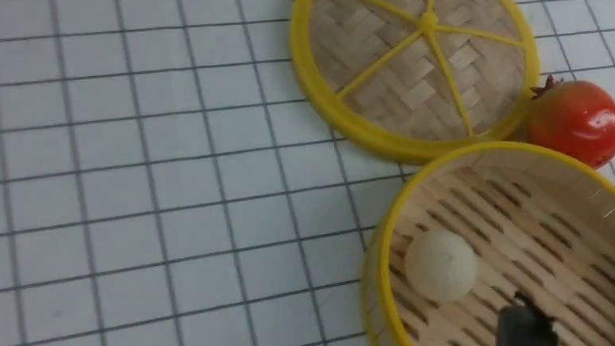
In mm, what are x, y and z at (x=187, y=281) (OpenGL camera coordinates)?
(-85, -78, -531)

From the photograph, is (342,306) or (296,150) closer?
(342,306)

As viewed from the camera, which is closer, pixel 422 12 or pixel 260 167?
pixel 260 167

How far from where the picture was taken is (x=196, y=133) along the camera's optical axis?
0.58 m

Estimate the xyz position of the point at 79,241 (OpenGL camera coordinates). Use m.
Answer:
(-0.160, -0.049, -0.534)

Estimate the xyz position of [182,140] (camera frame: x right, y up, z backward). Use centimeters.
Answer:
(-9.7, 2.5, -57.8)

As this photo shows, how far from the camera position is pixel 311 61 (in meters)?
0.60

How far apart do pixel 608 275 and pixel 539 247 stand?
2.25 inches

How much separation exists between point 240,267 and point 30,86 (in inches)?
8.36

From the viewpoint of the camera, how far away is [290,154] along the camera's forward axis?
1.921 feet

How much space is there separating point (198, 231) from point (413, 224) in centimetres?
15.9

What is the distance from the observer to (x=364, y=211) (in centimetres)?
57.3

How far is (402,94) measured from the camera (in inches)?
23.49

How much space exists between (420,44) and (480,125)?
0.09 m

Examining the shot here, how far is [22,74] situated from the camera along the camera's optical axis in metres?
0.58

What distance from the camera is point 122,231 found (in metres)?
0.54

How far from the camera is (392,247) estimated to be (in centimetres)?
51.6

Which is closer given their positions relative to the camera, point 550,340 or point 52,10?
point 550,340

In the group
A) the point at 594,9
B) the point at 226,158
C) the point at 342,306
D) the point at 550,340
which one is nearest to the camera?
the point at 550,340

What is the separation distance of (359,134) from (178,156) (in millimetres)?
142

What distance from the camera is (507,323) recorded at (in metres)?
0.10

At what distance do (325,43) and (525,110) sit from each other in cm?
17.9

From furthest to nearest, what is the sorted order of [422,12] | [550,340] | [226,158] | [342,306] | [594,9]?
[594,9]
[422,12]
[226,158]
[342,306]
[550,340]
